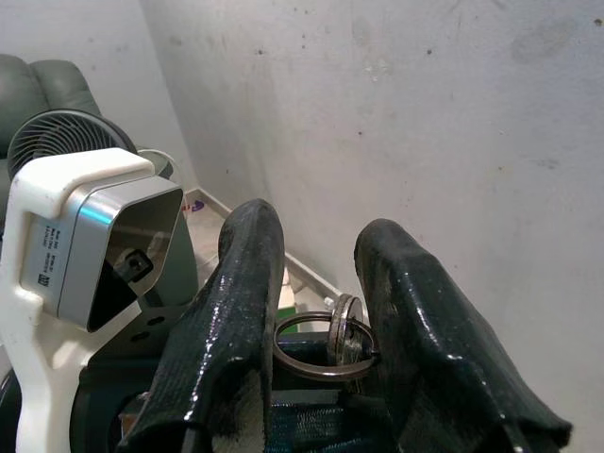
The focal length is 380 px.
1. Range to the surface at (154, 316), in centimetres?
13.1 cm
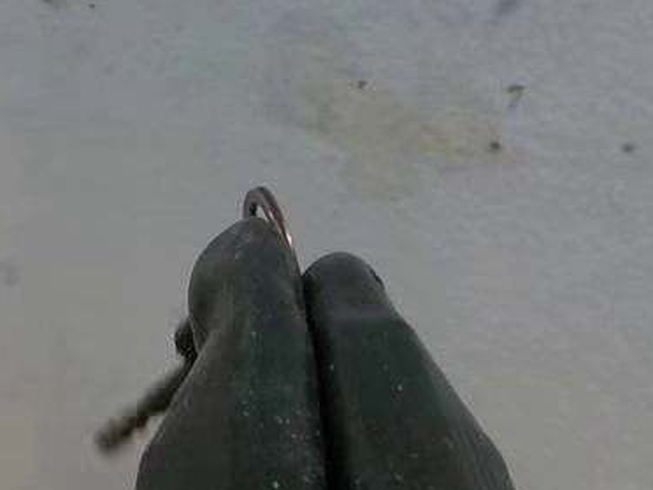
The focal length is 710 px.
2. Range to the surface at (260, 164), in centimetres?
37.4 cm
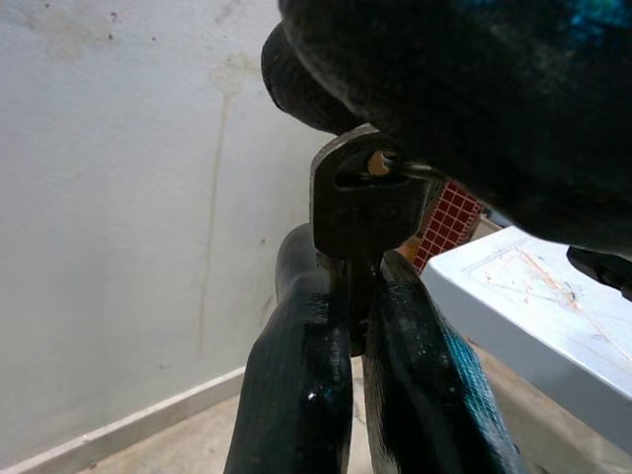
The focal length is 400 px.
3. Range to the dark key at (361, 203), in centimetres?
6.8 cm
